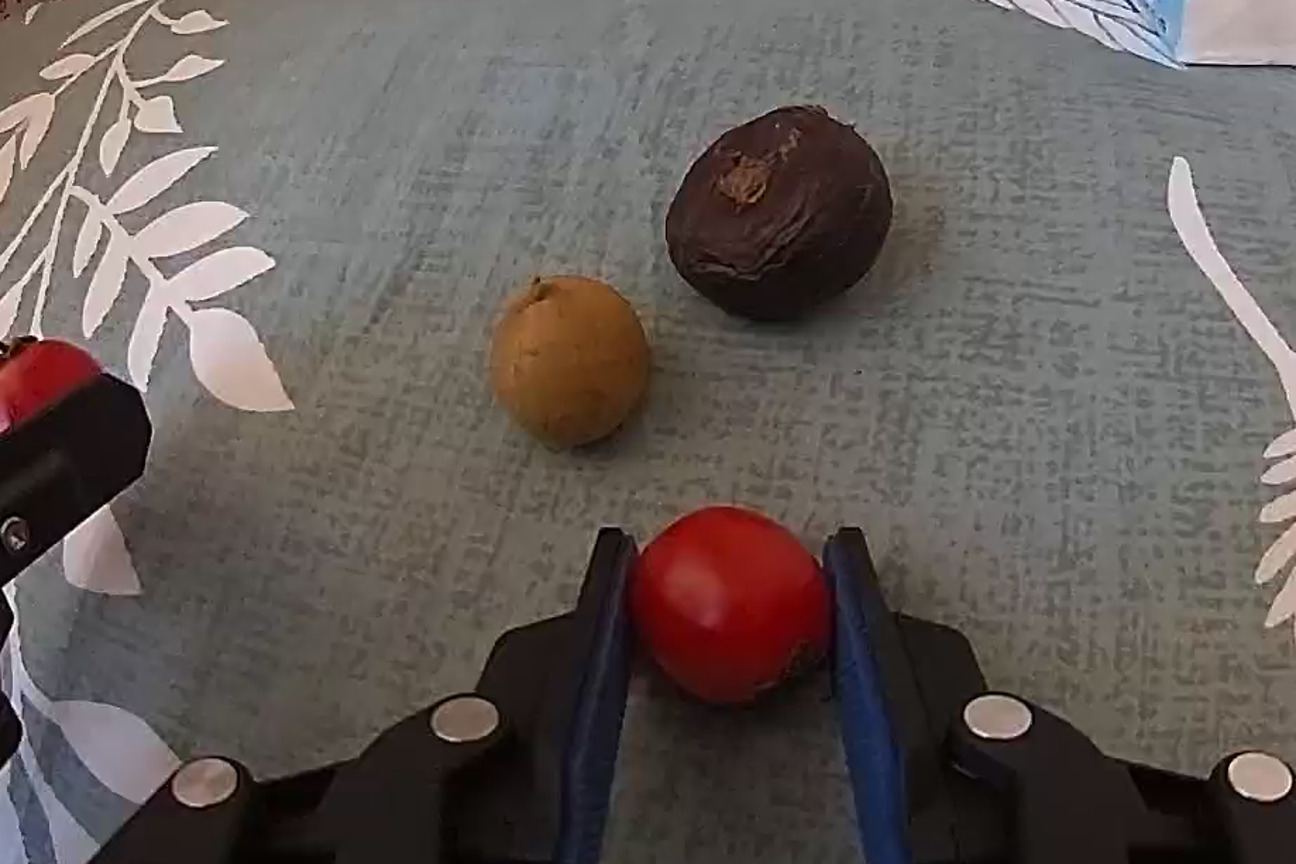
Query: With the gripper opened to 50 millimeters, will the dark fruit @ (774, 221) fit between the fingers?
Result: Yes
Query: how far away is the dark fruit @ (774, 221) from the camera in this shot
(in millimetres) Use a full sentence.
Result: Measured from the camera, the dark fruit @ (774, 221) is 145 millimeters away.
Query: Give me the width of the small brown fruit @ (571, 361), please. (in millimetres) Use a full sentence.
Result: The true width of the small brown fruit @ (571, 361) is 26 millimeters.
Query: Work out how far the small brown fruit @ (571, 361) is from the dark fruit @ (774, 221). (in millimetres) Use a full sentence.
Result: The segment joining the small brown fruit @ (571, 361) and the dark fruit @ (774, 221) has a length of 41 millimeters.
